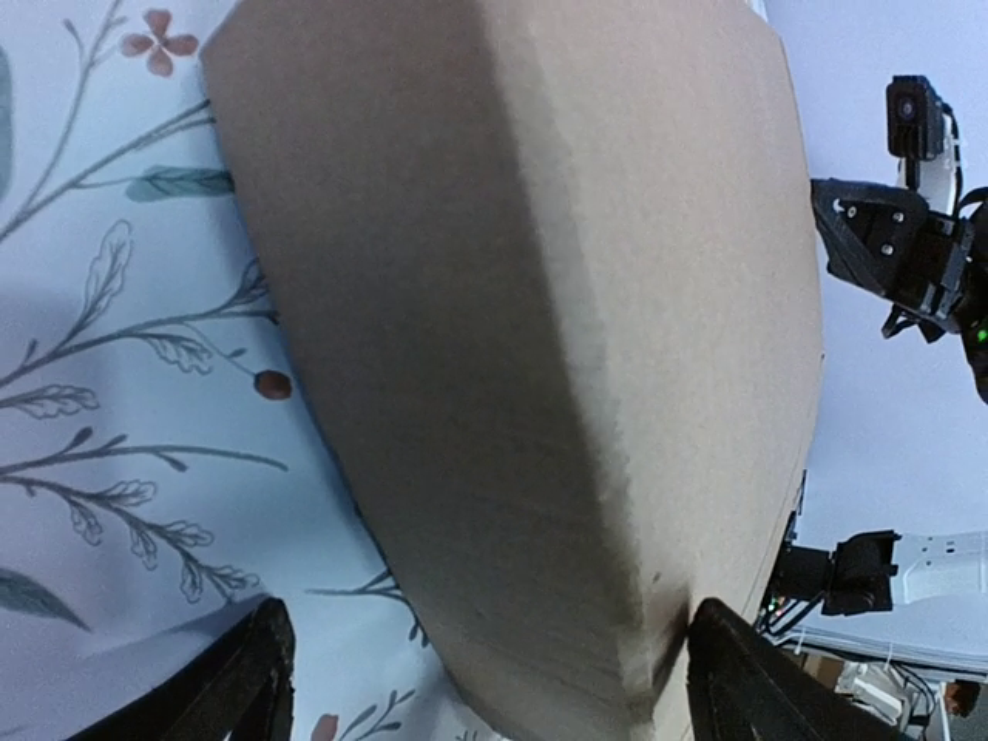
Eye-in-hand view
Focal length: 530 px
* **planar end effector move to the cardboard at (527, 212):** 0.004 m to the right, 0.079 m up
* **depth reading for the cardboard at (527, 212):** 0.052 m
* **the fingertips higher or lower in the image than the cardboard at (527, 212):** lower
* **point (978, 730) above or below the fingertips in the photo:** below
